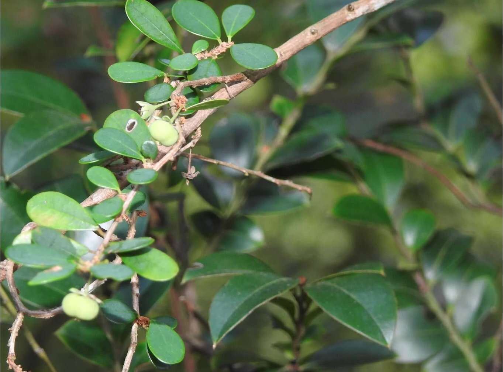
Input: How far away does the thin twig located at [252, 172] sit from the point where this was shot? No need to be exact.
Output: About 24 cm
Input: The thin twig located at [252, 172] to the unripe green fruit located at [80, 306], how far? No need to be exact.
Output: About 7 cm
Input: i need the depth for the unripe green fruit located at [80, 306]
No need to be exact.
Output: About 19 cm
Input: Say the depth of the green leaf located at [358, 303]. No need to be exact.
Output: About 26 cm
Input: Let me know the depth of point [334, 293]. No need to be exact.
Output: About 27 cm
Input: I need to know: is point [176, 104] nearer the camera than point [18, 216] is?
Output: Yes
